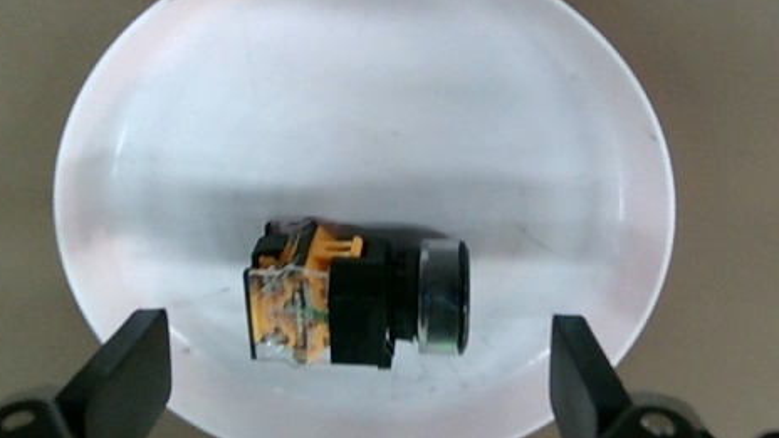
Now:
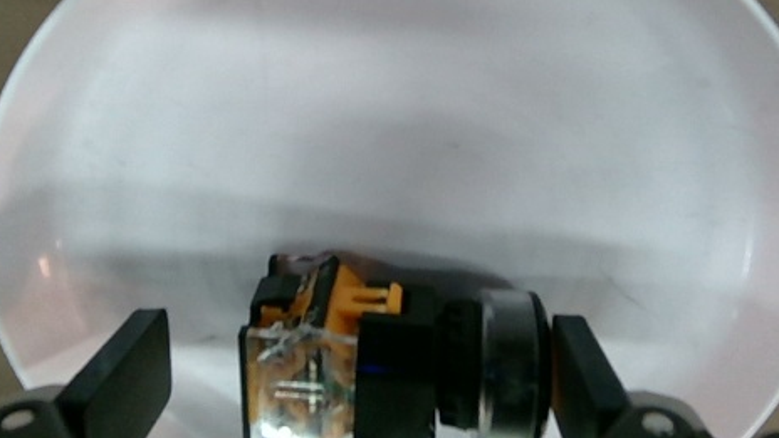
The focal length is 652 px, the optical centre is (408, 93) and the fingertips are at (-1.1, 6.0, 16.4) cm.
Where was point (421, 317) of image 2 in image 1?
[374, 258]
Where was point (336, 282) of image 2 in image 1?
[314, 238]
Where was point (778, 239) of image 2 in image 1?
[639, 187]
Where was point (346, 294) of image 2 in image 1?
[321, 246]
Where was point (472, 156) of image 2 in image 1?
[410, 140]
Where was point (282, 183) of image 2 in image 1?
[272, 166]
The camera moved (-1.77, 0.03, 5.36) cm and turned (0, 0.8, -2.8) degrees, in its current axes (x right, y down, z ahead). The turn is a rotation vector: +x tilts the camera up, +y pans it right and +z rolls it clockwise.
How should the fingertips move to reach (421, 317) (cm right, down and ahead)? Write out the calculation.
Match in image 1: (374, 258)
Lens distortion: small
Without the rotation = (374, 258) rotated by (0, -0.8, 2.8) degrees = (357, 256)
Disparity in x = 357 - 421 = -64 px
Pixels from centre = 357 - 408 = -51 px
Depth = (focal length * move right - pixels from centre * move ahead) / disparity = (652 * (-1.77) - (-51) * 5.36) / (-64) = (-1154.04 - (-273.36)) / (-64) = -880.68 / (-64) = 13.8 cm
Right of the camera = (x - centre x) * depth / focal length = (421 - 408) * 13.8 / 652 = 0.3 cm
Down from the camera = (y - centre y) * depth / focal length = (317 - 93) * 13.8 / 652 = 4.7 cm
Offset = (right, down, depth) - fingertips = (0.3, 4.7, 13.8) - (-1.1, 6.0, 16.4) = (1.4, -1.3, -2.6) cm
If I closed now, would that point be between the fingertips? maybe
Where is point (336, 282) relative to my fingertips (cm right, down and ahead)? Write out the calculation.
Match in image 1: (314, 238)
Lens distortion: small
Without the rotation = (314, 238) rotated by (0, -0.8, 2.8) degrees = (298, 233)
Disparity in y = 233 - 282 = -49 px
Pixels from centre = 233 - 93 = 140 px
Depth = (focal length * move down - pixels from centre * move ahead) / disparity = (652 * 0.03 - 140 * 5.36) / (-49) = (19.56 - 750.4) / (-49) = -730.84 / (-49) = 14.9 cm
Right of the camera = (x - centre x) * depth / focal length = (336 - 408) * 14.9 / 652 = -1.6 cm
Down from the camera = (y - centre y) * depth / focal length = (282 - 93) * 14.9 / 652 = 4.3 cm
Offset = (right, down, depth) - fingertips = (-1.6, 4.3, 14.9) - (-1.1, 6.0, 16.4) = (-0.5, -1.7, -1.5) cm
If I closed now, would that point be between the fingertips? maybe
